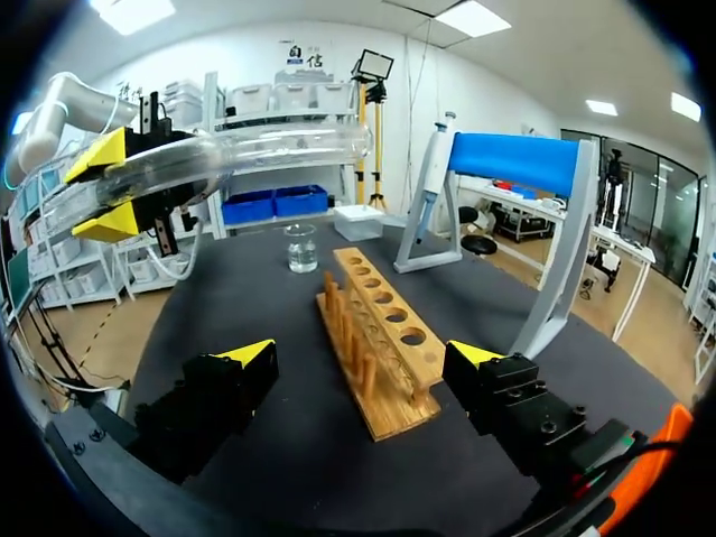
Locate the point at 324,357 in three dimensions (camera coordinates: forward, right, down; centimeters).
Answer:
(27.1, -4.1, 10.7)

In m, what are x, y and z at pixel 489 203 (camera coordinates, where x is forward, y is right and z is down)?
(2.887, 1.853, -0.909)

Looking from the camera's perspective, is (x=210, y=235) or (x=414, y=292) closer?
(x=414, y=292)

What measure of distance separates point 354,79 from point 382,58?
27.7cm

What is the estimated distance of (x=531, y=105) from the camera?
2706mm

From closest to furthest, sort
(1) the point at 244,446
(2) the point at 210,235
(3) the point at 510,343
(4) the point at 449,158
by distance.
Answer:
(1) the point at 244,446, (3) the point at 510,343, (4) the point at 449,158, (2) the point at 210,235

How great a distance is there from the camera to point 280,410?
0.200 meters

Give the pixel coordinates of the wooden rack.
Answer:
(374, 335)

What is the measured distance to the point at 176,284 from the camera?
0.415 meters

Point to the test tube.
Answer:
[223, 160]

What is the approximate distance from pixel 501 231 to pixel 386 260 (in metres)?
3.200

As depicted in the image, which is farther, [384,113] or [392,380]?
[384,113]

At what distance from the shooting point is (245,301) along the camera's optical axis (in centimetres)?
37.3

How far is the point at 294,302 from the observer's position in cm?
37.5

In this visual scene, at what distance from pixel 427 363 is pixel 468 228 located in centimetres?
239.4

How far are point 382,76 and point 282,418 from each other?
6.653ft

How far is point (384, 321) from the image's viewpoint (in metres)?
0.201

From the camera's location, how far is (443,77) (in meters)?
2.127

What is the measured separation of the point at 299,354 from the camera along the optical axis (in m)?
0.273
